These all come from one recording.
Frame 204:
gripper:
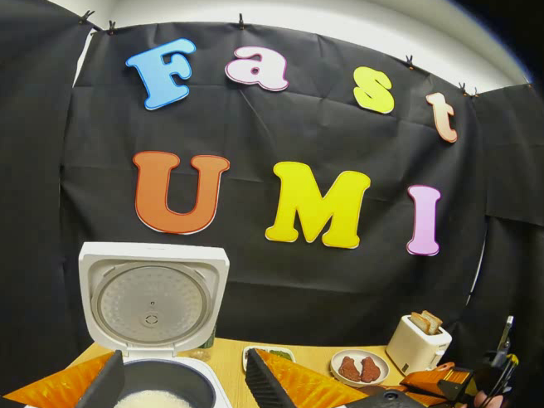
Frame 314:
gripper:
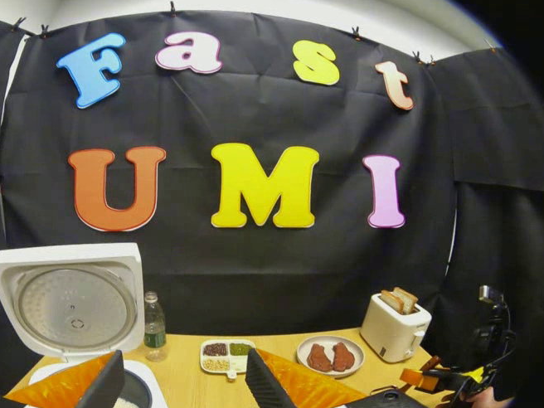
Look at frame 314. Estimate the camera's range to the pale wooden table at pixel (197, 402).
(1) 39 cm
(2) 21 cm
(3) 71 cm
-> (1) 39 cm
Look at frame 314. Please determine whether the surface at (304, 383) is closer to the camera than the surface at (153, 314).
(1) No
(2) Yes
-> (2) Yes
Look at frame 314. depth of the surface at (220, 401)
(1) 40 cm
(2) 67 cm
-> (1) 40 cm
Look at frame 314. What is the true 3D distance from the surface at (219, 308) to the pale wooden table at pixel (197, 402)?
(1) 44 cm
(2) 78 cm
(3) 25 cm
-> (1) 44 cm
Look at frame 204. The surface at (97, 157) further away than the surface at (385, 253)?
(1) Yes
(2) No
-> (2) No
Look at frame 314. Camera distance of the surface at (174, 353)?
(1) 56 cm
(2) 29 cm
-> (1) 56 cm
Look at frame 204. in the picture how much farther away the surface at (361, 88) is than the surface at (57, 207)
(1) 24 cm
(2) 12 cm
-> (1) 24 cm
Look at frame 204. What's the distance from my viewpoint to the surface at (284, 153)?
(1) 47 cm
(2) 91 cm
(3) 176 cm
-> (2) 91 cm
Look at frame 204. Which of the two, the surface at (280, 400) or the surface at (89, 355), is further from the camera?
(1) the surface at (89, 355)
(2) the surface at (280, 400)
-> (1) the surface at (89, 355)
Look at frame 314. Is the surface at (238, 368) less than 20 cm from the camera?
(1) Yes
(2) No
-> (2) No
